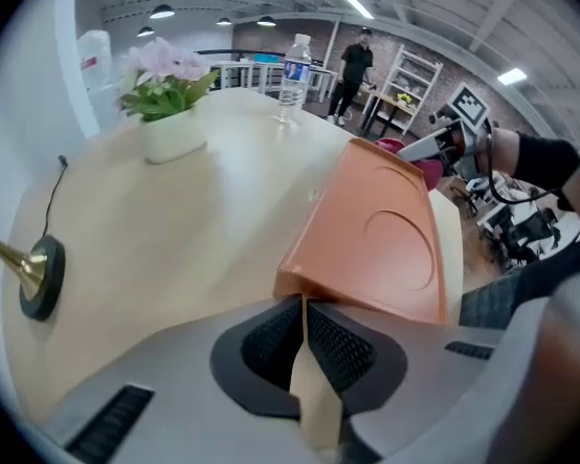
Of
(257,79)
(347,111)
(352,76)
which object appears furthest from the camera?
(347,111)

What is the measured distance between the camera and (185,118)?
0.21 meters

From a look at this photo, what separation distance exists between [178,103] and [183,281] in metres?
0.27

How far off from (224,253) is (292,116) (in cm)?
39.1

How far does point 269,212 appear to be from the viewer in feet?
0.70

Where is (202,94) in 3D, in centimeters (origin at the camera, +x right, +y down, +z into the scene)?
(-16.5, -24.4, 20.8)

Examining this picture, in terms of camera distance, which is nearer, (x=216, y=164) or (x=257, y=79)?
(x=216, y=164)

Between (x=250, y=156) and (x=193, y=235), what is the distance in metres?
0.18

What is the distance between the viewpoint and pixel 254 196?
0.22 meters

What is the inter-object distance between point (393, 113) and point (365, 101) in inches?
69.20

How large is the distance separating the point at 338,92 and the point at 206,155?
2837mm

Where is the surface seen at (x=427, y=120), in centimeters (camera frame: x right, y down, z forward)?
(337.8, -269.5, 250.5)

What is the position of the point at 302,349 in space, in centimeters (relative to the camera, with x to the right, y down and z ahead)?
(1.0, 11.3, 13.4)

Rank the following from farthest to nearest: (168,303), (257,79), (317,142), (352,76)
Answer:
1. (257,79)
2. (352,76)
3. (317,142)
4. (168,303)

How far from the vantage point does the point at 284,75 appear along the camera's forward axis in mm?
274

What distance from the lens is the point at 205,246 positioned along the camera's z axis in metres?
0.17

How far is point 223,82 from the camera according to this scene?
1.75 metres

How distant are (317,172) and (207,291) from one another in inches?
10.00

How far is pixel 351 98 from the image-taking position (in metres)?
2.00

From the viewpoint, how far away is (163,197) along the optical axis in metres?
0.20

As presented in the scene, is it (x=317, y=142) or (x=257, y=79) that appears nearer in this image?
(x=317, y=142)

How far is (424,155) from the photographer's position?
185 millimetres

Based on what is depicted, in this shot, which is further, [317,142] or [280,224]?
[317,142]
